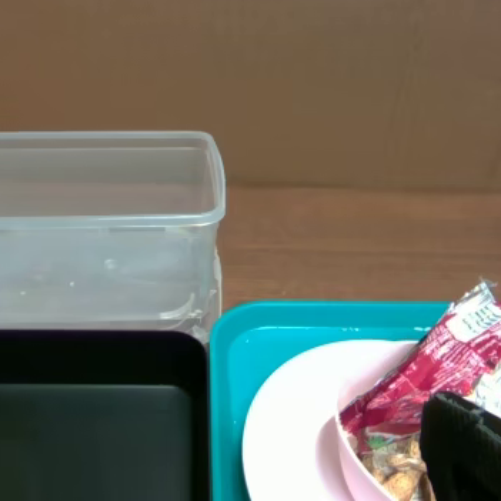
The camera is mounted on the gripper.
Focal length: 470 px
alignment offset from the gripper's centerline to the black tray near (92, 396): Left 7.3 cm / down 15.1 cm.
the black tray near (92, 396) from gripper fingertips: 23.1 cm.
